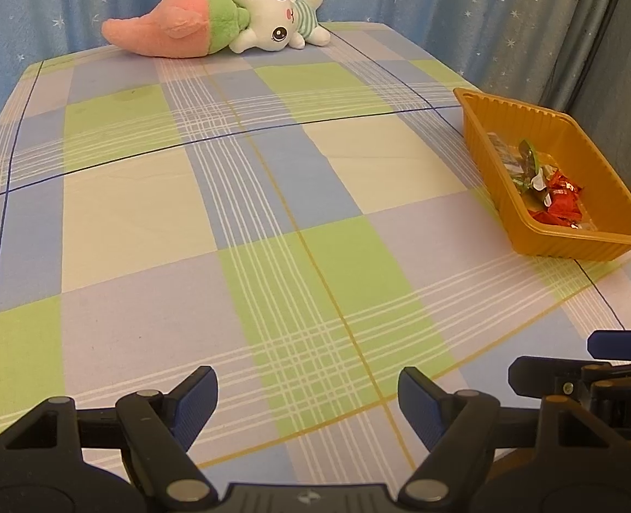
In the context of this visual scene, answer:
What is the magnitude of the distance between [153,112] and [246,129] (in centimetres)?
13.4

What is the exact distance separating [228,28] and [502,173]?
471 mm

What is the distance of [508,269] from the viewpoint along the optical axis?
1.250 ft

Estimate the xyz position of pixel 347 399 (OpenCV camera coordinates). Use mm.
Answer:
(23, 102, 279)

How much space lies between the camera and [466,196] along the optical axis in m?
0.45

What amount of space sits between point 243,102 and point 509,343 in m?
0.44

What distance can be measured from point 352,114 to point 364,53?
246 mm

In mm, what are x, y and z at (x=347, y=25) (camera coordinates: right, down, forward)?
(71, -510, 798)

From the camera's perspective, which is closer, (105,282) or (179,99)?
(105,282)

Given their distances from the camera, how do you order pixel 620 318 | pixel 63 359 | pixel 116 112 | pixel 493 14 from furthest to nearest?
pixel 493 14 > pixel 116 112 > pixel 620 318 > pixel 63 359

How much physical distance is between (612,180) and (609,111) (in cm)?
97.9

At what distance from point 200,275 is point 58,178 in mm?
231

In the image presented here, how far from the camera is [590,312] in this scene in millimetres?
356

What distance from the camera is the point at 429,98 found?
0.60 m

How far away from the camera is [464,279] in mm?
366

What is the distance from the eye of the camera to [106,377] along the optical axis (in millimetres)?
265

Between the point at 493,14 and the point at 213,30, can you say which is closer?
the point at 213,30

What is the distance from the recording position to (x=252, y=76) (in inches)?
22.79

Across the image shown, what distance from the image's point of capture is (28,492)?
48mm

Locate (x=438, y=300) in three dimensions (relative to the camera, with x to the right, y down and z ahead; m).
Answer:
(0.108, 0.038, 0.347)

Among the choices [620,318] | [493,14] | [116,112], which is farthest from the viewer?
[493,14]

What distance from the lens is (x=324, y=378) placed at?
288mm

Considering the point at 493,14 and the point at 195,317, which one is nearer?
the point at 195,317
